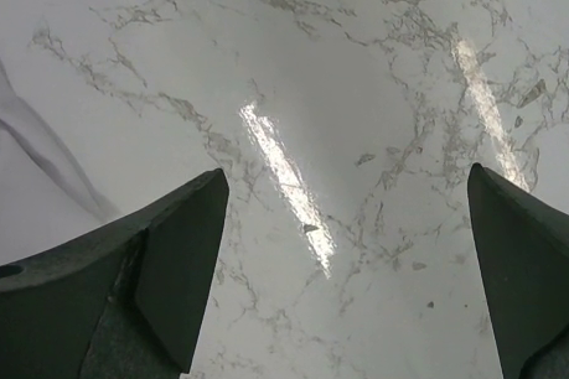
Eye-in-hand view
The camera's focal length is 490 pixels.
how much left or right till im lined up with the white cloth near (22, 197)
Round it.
Left: 8 inches

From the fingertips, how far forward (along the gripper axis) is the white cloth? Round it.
~3 inches

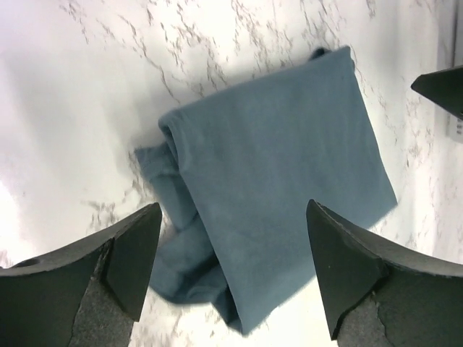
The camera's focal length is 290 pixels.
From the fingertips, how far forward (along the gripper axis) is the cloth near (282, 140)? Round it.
~4 inches

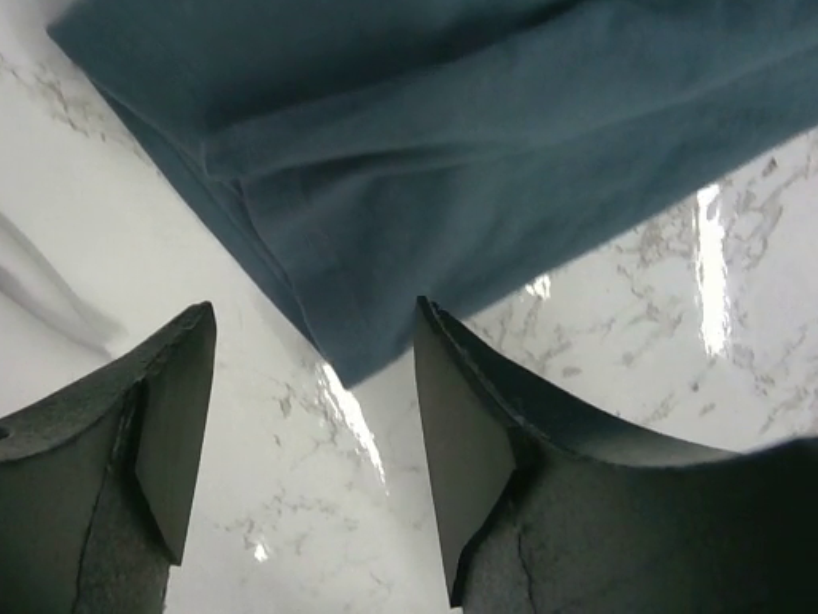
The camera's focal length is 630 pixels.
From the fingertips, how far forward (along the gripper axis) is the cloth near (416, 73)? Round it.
~4 inches

